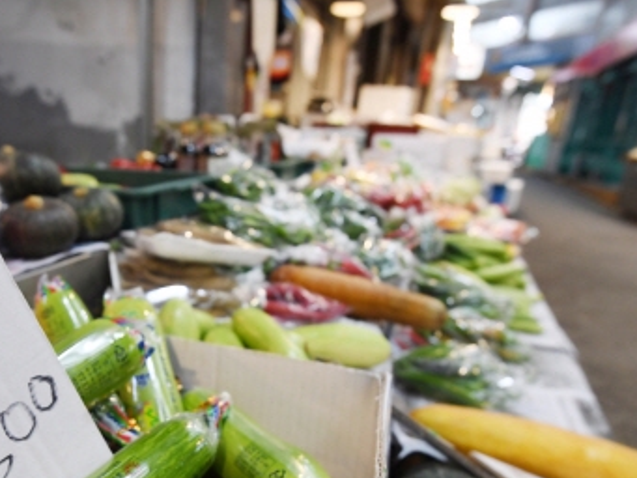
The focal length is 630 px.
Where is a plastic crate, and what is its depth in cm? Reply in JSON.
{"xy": [150, 193], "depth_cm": 163.9}
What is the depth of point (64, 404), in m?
0.630
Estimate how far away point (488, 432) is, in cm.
119.4
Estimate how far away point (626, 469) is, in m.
1.120
